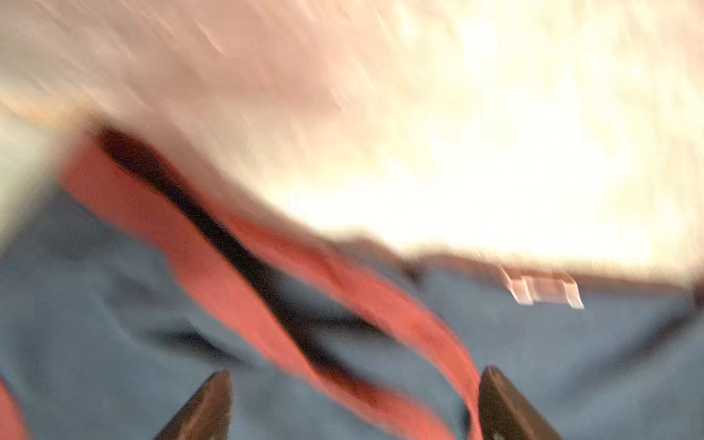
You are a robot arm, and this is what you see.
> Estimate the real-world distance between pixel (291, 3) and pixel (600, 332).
The distance separating pixel (291, 3) and pixel (600, 332) is roughly 28.7 centimeters.
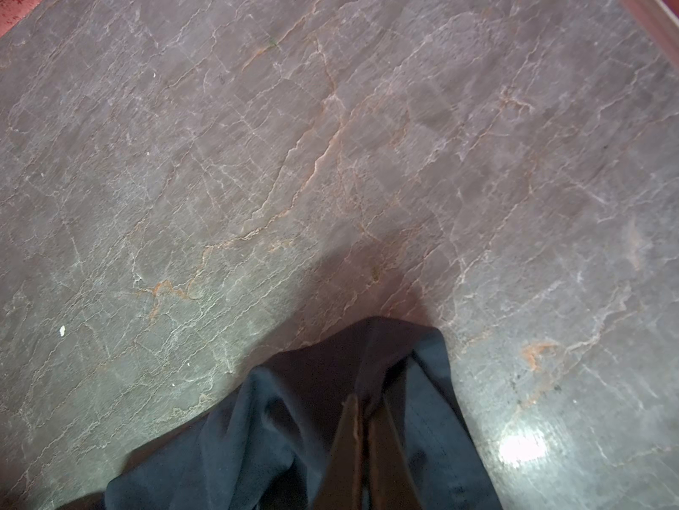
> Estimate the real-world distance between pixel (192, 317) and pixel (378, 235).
The distance separating pixel (192, 317) and pixel (378, 235) is roughly 14.7 centimeters.
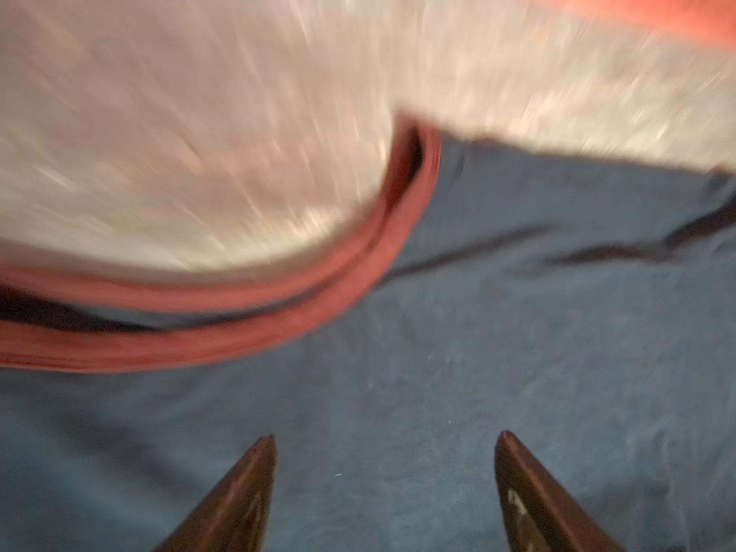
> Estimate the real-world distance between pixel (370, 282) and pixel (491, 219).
The distance separating pixel (370, 282) and pixel (491, 219) is roughly 10.3 centimeters.
